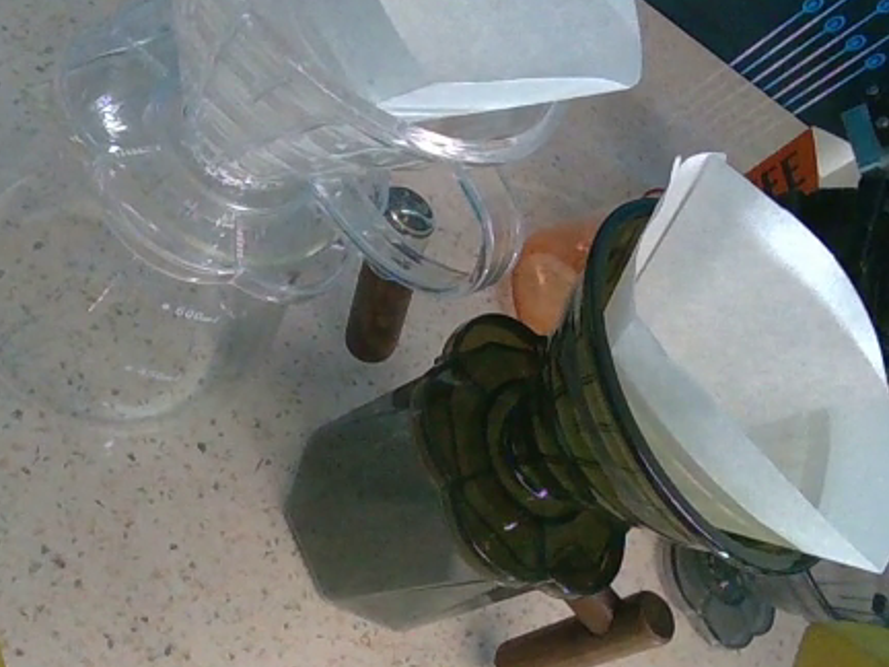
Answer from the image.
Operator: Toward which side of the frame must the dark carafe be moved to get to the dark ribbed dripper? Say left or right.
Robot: right
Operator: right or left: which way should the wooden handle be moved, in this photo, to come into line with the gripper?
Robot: left
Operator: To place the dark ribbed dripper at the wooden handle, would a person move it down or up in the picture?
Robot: down
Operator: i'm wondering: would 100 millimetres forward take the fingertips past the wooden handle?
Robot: Nope.
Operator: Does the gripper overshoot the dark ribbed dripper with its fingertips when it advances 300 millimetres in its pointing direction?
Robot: Yep.
